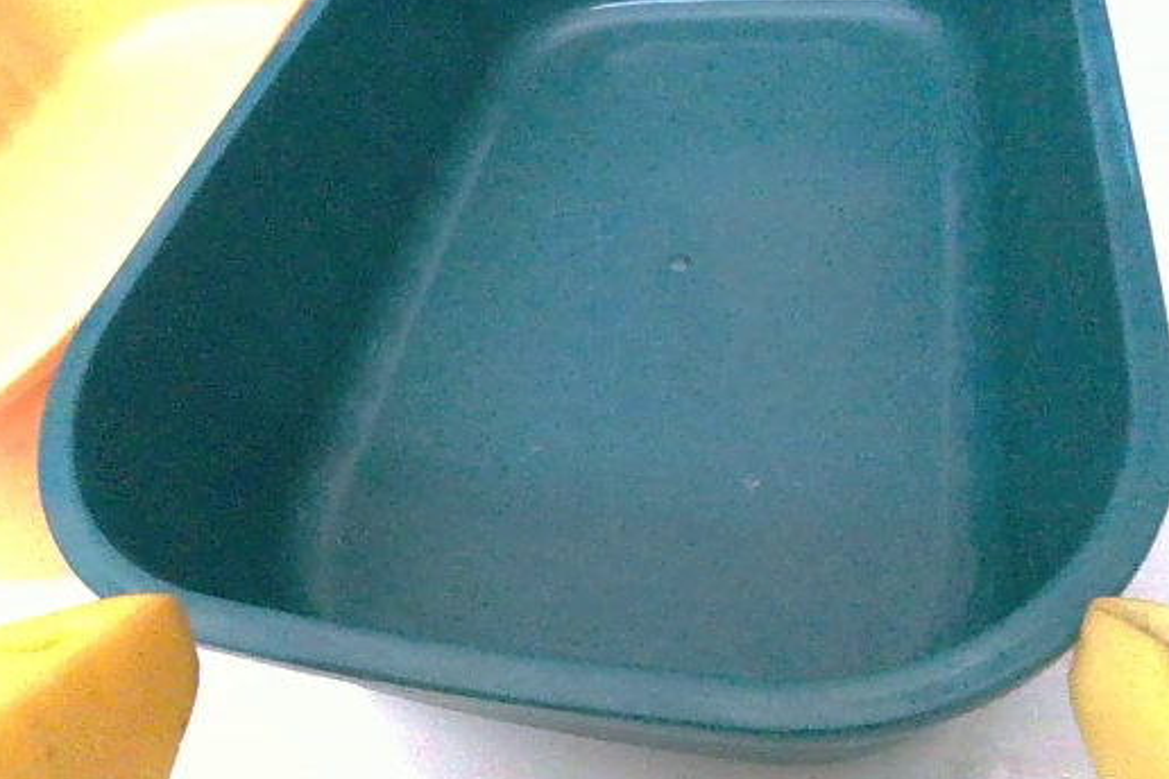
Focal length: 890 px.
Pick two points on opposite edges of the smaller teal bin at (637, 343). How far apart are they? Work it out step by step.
Real size ≈ 16.2 cm
Opposite edges: (121, 271), (1156, 271)
Apparent size = 1156 − 121 = 1035 px
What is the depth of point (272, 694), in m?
0.169
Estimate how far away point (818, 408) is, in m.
0.186
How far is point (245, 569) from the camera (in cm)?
16.7
